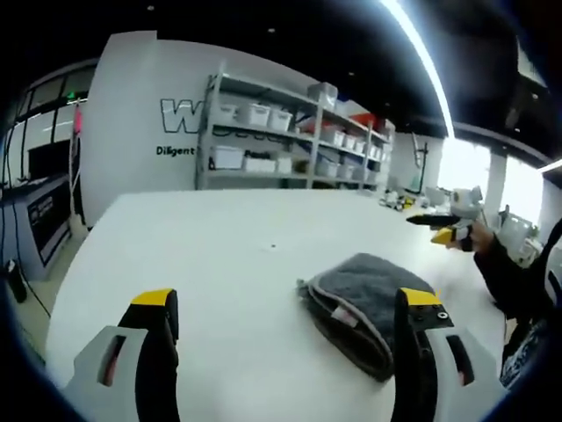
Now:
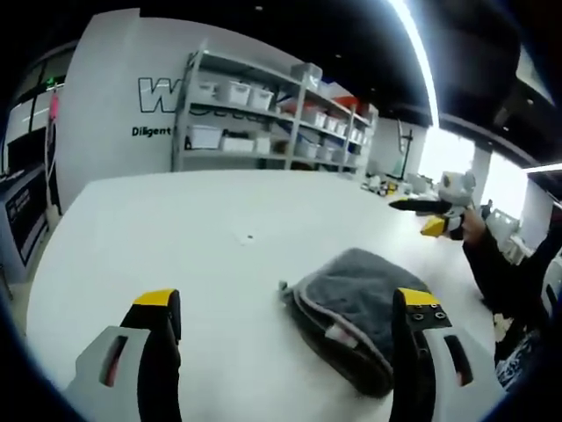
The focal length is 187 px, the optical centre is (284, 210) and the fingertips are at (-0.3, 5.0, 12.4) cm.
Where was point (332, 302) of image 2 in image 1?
[339, 289]
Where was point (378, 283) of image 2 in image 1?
[381, 279]
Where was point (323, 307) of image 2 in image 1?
[331, 293]
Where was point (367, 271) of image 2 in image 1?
[372, 270]
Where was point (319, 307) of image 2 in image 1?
[327, 293]
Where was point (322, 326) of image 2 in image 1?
[330, 310]
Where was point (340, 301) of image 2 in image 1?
[345, 289]
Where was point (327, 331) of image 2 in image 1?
[333, 312]
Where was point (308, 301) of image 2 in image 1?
[319, 290]
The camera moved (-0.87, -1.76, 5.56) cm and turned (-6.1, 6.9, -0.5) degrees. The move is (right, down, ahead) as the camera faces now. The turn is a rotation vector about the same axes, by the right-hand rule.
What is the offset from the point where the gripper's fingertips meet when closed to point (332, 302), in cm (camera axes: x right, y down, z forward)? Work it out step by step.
In image 1: (339, 289)
Lens distortion: large, but it has little effect on this depth
Without the rotation = (339, 289) rotated by (6.1, -6.9, 0.5) degrees = (313, 265)
Shift in y = 265 − 302 = -37 px
Pixels from centre = 265 − 210 = 55 px
Depth = (focal length × move down − pixels from centre × move ahead) / shift = (187 × (-1.76) − 55 × 5.56) / (-37) = (-329.12 − 305.8) / (-37) = -634.92 / (-37) = 17.2 cm
Right of the camera ≈ 5.0 cm
Down from the camera ≈ 9.5 cm
From the fingertips = (right, down, depth) − fingertips = (5.0, 9.5, 17.2) − (-0.3, 5.0, 12.4) = (5.3, 4.5, 4.8) cm
Would the fingertips close on that exact spot? no
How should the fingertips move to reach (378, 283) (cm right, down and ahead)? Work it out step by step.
In image 1: (381, 279)
Lens distortion: large, but it has little effect on this depth
Without the rotation = (381, 279) rotated by (6.1, -6.9, 0.5) degrees = (351, 255)
Shift in y = 255 − 283 = -28 px
Pixels from centre = 255 − 210 = 45 px
Depth = (focal length × move down − pixels from centre × move ahead) / shift = (187 × (-1.76) − 45 × 5.56) / (-28) = (-329.12 − 250.2) / (-28) = -579.32 / (-28) = 20.7 cm
Right of the camera ≈ 12.3 cm
Down from the camera ≈ 9.5 cm
From the fingertips = (right, down, depth) − fingertips = (12.3, 9.5, 20.7) − (-0.3, 5.0, 12.4) = (12.6, 4.5, 8.3) cm
Would the fingertips close on that exact spot? no
